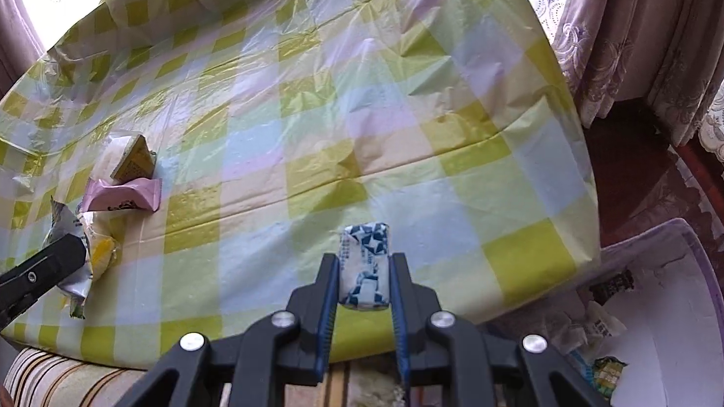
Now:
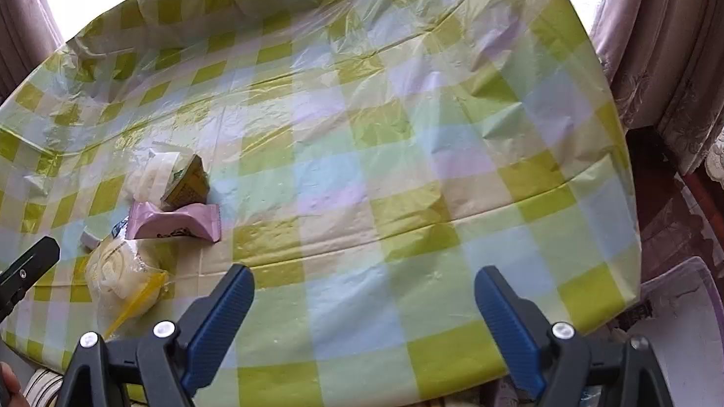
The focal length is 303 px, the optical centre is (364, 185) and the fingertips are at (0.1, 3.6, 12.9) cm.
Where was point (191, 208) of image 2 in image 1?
[136, 182]
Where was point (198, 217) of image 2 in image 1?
[141, 190]
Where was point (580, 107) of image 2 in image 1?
[509, 51]
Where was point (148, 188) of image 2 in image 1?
[104, 169]
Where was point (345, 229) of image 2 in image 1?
[259, 190]
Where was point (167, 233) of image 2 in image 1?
[116, 205]
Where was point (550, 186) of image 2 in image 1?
[479, 137]
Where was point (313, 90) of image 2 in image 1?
[255, 69]
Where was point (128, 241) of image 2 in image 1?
[84, 214]
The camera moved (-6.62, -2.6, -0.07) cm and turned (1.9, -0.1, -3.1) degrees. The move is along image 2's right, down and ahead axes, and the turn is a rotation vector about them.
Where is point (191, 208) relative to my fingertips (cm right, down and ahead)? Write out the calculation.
In image 1: (136, 182)
Lens distortion: too large to triangulate
Estimated depth ≈ 21.9 cm
Right of the camera ≈ -14.2 cm
Down from the camera ≈ 1.8 cm
Offset = (right, down, depth) − fingertips = (-14.2, 1.8, 21.9) − (0.1, 3.6, 12.9) = (-14.3, -1.8, 9.0) cm
Between the fingers? no
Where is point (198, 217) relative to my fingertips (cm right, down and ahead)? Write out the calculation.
In image 1: (141, 190)
Lens distortion: too large to triangulate
Estimated depth ≈ 21.7 cm
Right of the camera ≈ -13.4 cm
Down from the camera ≈ 2.6 cm
Offset = (right, down, depth) − fingertips = (-13.4, 2.6, 21.7) − (0.1, 3.6, 12.9) = (-13.5, -1.0, 8.8) cm
Between the fingers? no
